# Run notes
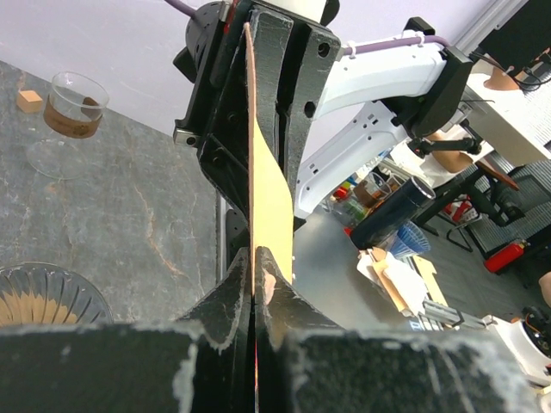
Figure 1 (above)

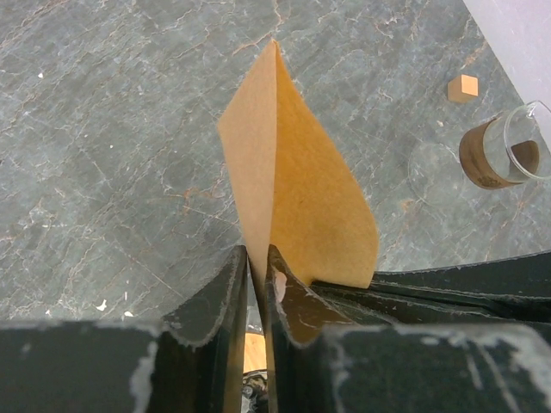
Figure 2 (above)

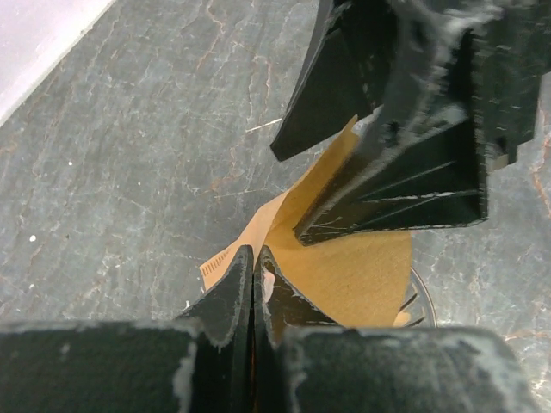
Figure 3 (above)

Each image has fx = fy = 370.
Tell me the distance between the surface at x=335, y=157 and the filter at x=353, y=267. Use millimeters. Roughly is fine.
48
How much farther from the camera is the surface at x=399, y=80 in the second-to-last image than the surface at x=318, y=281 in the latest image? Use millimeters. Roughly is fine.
321
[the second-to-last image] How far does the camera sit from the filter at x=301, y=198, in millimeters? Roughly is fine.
145
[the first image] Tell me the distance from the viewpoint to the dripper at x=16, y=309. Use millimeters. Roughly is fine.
279
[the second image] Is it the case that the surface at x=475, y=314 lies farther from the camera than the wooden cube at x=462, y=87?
No.
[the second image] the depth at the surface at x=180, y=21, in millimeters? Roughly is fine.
404
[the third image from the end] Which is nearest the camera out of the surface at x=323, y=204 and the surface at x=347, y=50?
surface at x=347, y=50
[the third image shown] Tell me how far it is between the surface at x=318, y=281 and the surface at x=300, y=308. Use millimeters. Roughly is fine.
76
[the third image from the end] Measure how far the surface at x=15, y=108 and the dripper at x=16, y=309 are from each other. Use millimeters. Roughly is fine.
434
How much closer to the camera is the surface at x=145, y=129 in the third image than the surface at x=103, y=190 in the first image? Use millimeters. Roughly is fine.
119
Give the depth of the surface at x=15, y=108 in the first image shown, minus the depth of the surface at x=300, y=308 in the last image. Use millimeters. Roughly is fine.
488
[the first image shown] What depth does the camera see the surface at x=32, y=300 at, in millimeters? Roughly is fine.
284
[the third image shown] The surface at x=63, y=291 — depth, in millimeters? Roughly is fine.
388
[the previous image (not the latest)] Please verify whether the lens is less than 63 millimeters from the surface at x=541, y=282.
No.
